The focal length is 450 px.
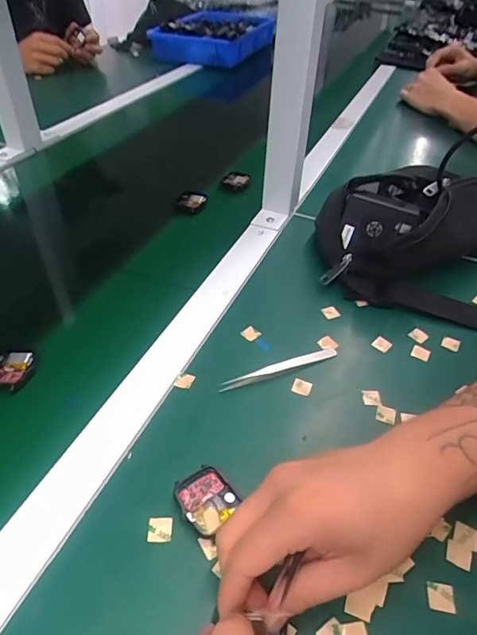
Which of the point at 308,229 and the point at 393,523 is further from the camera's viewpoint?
the point at 308,229

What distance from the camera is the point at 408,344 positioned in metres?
0.440

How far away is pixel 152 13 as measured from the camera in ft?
4.708

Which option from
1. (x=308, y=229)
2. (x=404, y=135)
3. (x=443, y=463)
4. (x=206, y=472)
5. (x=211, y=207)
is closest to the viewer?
(x=443, y=463)

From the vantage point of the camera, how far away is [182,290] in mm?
914

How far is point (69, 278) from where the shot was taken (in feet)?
3.158

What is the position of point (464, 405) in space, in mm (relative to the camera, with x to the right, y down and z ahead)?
(152, 59, 303)

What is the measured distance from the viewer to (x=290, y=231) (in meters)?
0.577

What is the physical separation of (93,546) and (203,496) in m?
0.075

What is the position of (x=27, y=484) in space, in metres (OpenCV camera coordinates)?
(-0.505, 0.400, 1.076)

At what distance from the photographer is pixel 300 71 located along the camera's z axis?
49.9 cm

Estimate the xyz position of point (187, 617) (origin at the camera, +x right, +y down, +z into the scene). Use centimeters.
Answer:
(-3.1, 17.9, 26.8)

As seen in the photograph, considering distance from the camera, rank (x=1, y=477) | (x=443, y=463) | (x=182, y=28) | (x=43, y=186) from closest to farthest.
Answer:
(x=443, y=463) → (x=43, y=186) → (x=1, y=477) → (x=182, y=28)

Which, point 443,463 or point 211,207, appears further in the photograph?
point 211,207

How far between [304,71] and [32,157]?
1.667ft

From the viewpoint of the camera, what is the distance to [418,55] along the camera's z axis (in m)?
1.311

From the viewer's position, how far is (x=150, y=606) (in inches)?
10.62

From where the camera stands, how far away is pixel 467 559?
0.969ft

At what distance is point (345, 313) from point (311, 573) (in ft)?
0.907

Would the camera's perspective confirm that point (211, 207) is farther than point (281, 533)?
Yes

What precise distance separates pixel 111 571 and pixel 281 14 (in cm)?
54.6

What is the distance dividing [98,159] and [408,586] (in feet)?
4.711

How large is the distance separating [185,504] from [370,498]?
0.129m
